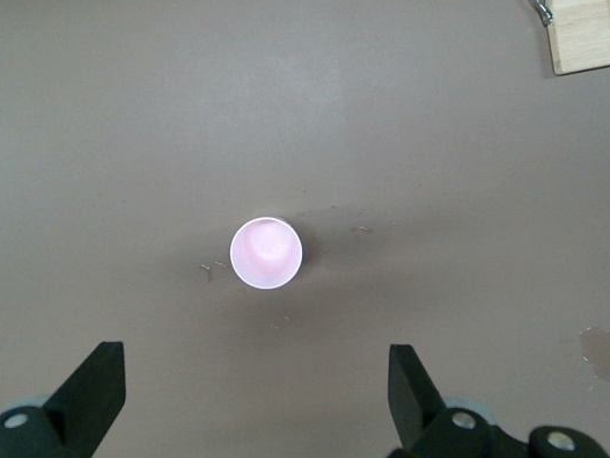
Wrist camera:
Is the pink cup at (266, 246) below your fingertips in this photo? no
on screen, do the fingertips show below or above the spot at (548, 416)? above
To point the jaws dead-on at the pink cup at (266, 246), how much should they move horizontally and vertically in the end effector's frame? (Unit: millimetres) 15mm left, then 46mm down
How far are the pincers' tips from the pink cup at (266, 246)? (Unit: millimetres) approx. 381mm
